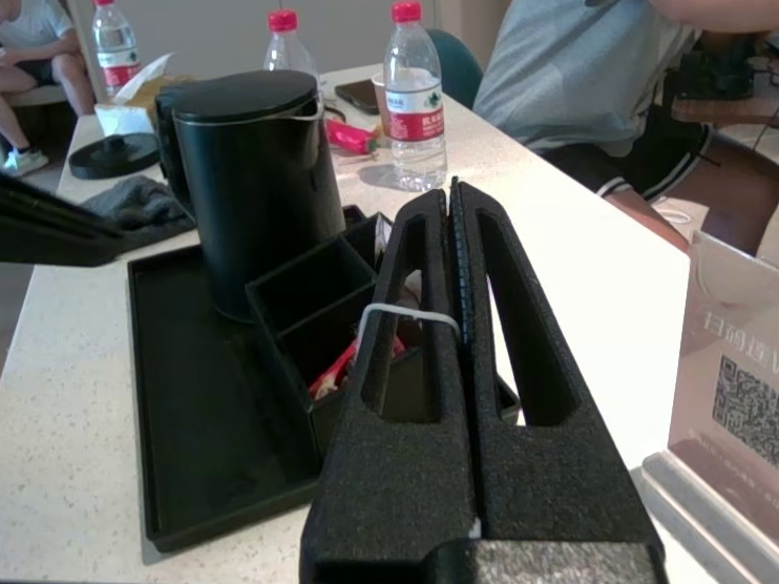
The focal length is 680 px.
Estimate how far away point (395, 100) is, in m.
0.750
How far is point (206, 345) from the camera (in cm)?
56.2
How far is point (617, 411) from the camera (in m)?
0.452
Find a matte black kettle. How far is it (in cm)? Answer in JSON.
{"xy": [249, 171], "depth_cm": 52.1}
